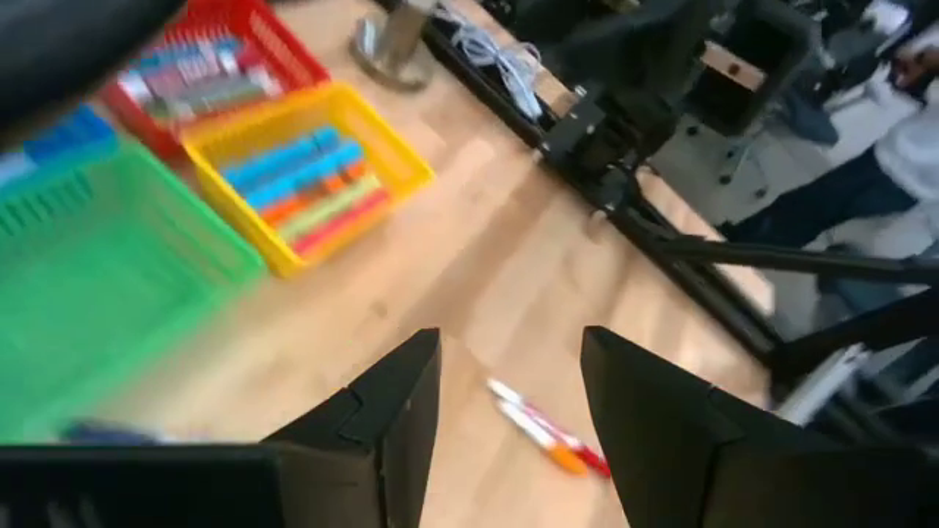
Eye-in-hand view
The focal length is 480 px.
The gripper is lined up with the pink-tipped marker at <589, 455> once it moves 3.4 in to the right and 8.9 in down.
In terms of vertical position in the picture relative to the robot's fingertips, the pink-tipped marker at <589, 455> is further down.
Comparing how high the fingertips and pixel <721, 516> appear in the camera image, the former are higher.
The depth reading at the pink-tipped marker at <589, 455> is 15.5 in.
